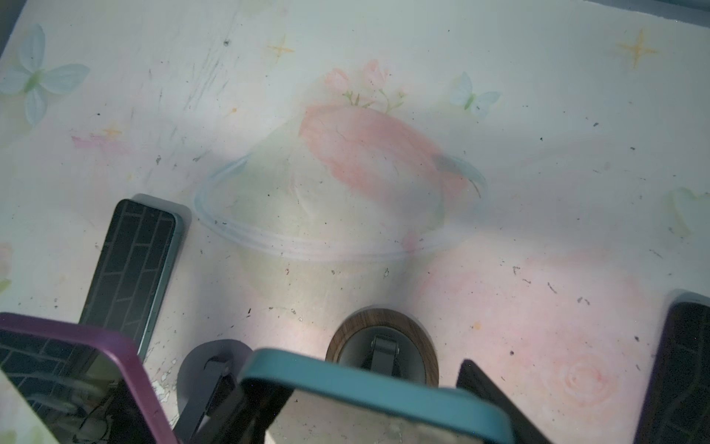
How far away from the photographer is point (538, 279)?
0.210m

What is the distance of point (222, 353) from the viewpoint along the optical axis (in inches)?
8.93

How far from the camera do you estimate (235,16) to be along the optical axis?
26.9 cm

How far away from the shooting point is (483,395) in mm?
75

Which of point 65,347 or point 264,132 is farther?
point 264,132

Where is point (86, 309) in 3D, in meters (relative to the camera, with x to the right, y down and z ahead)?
(-0.260, 0.068, 0.236)

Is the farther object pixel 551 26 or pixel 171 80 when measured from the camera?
pixel 171 80

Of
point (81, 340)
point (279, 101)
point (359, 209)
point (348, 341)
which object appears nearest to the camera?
point (81, 340)

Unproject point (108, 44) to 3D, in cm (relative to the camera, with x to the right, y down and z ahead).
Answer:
(-28.3, -19.7, 28.1)

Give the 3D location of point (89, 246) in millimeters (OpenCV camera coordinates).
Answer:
(-276, 13, 254)

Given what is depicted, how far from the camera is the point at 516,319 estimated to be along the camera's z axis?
20.8 centimetres

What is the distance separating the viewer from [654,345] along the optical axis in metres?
0.196

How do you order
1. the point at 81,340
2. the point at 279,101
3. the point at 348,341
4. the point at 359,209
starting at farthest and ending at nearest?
the point at 279,101 > the point at 359,209 > the point at 348,341 > the point at 81,340

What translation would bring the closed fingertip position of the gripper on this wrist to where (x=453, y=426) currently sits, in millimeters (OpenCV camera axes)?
(21, -11, -40)

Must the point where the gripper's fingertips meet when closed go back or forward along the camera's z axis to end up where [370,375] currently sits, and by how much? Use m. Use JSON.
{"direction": "back", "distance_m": 0.033}

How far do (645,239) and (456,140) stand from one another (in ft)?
0.561

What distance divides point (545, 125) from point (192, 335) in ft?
1.213

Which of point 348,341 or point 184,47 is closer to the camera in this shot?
point 348,341

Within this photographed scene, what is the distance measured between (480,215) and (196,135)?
0.288m

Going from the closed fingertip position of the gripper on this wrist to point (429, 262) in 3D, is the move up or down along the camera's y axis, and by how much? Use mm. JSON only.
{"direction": "up", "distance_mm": 25}

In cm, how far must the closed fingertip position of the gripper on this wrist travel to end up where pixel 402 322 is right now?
12.2

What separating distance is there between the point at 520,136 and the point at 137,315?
384 mm

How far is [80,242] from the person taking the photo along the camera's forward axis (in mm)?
256

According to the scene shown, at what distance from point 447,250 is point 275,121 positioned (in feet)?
0.667

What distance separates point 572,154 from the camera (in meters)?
0.220

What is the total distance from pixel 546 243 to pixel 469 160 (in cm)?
9.3

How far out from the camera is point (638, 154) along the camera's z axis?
0.705 feet
